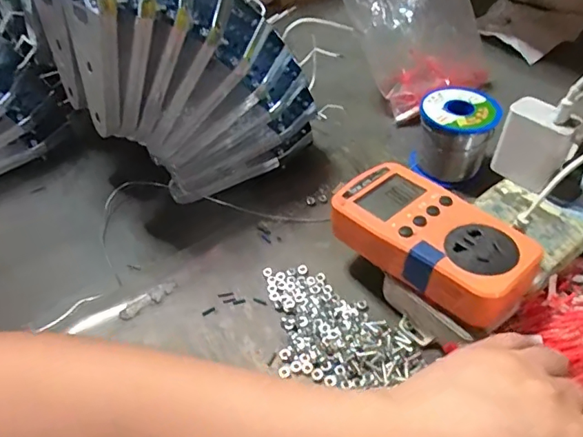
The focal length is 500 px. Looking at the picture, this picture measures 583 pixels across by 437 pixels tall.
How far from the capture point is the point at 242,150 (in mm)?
426

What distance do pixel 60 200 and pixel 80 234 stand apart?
4.7cm

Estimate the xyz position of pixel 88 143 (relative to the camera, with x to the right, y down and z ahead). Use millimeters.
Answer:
(-198, -73, 489)

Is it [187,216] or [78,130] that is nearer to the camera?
[187,216]

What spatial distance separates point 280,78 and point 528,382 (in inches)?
11.13

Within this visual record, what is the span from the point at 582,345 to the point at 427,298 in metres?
0.091

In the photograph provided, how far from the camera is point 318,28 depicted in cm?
59.6

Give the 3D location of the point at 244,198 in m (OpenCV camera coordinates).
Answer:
(-0.041, -0.018, 0.448)

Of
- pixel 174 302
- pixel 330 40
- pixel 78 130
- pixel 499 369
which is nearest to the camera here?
pixel 499 369

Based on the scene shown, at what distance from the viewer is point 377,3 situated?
479 millimetres

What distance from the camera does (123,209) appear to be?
43.1cm

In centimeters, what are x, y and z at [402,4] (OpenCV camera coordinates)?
(10.8, -20.9, 49.0)

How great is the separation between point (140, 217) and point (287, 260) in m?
0.136

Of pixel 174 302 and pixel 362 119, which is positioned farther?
pixel 362 119

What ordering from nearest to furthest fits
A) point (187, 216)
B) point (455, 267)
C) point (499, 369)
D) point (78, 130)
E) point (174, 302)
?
point (499, 369), point (455, 267), point (174, 302), point (187, 216), point (78, 130)

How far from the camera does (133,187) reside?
1.442 feet

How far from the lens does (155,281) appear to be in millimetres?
369

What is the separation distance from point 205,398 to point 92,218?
267mm

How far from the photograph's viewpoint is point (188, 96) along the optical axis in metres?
0.376

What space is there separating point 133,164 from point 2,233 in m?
0.126

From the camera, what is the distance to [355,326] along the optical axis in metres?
0.335

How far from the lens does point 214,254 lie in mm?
387
